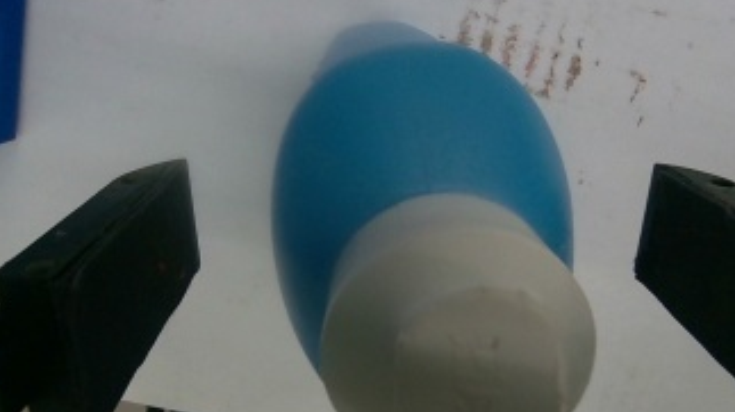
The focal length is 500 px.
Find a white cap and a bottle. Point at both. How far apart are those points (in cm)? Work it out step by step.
White cap: pixel (458, 328), depth ≈ 4.7 cm
Bottle: pixel (438, 306), depth ≈ 4.7 cm
Difference across the image ≈ 0.3 cm
Depth difference = 4.7 − 4.7 = 0.0 cm
Total distance = √(difference across the image² + depth difference²) = √(0.3² + 0.0²) = 0.3 cm
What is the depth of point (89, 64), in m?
0.23
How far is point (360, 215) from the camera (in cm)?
6.9
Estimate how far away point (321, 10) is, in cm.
22.8
